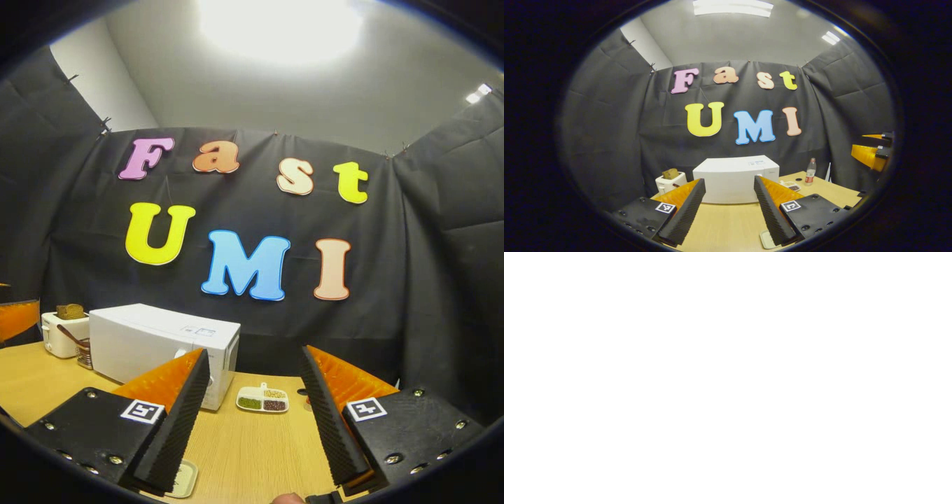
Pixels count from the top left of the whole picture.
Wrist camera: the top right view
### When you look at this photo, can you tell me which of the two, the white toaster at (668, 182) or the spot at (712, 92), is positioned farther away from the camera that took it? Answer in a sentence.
The spot at (712, 92) is deeper.

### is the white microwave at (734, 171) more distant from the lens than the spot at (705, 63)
Nope.

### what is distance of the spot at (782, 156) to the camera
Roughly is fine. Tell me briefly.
Approximately 943 mm.

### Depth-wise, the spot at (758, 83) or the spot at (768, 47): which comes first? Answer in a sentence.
It looks like the spot at (758, 83) is nearer.

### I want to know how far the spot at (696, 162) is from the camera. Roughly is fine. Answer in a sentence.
That's 916 mm.

